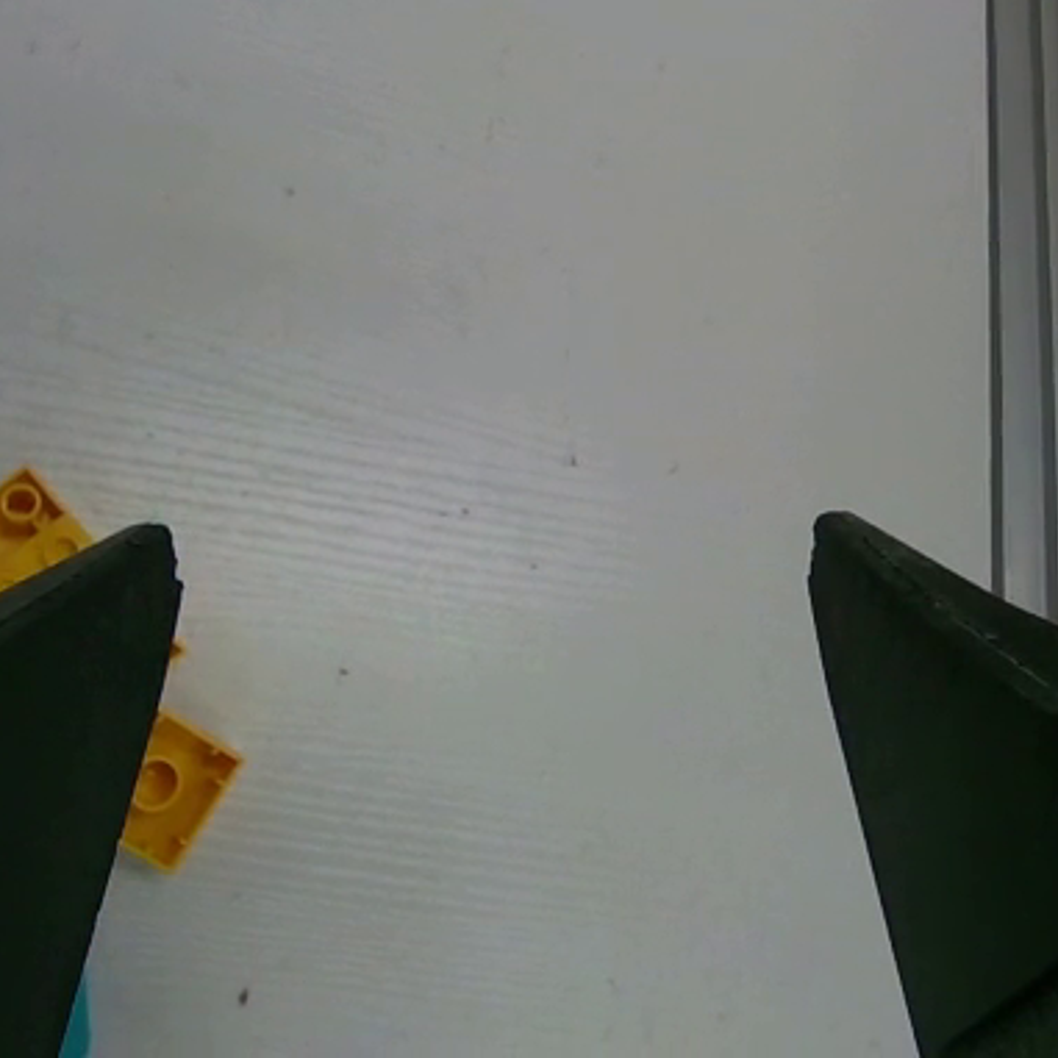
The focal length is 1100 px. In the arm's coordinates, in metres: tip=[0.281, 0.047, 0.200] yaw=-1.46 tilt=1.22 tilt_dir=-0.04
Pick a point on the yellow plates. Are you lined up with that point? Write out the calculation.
Yellow plates: at (1, 531)
Going straight down, the gripper lands at: (275, 656)
Gap right in the picture ≈ -0.072 m
Gap up in the picture ≈ 0.027 m
Picture right, in the arm's axes = (cos(yaw), sin(yaw)) = (cos(-1.46), sin(-1.46)) = (0.111, -0.994)
Picture up, in the arm's axes = (-sin(yaw), cos(yaw)) = (0.994, 0.111)
Move = gap right · picture right + gap up · picture up = -0.072 · (0.111, -0.994) + 0.027 · (0.994, 0.111) = (0.019, 0.075) m
Goal = tip + move = (0.281, 0.047) + (0.019, 0.075) = (0.300, 0.122) m
Length of the move = √(0.019² + 0.075²) = 0.077 m
Lined up (within 0.02 m)? 0.077 ≥ 0.02, so no
